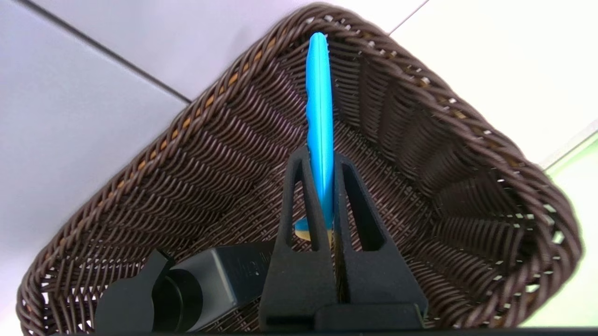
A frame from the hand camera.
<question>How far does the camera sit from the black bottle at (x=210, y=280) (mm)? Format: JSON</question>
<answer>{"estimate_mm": 156}</answer>
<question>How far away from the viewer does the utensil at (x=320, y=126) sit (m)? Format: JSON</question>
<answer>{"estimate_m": 0.11}</answer>
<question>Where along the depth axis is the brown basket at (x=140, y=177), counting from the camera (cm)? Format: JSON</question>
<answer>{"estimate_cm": 20}</answer>
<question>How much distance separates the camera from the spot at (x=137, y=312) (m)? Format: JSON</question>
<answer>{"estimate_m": 0.12}</answer>
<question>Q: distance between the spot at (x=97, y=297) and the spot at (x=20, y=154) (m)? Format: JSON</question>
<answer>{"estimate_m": 0.14}</answer>
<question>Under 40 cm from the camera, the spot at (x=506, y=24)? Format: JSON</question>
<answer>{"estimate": true}</answer>
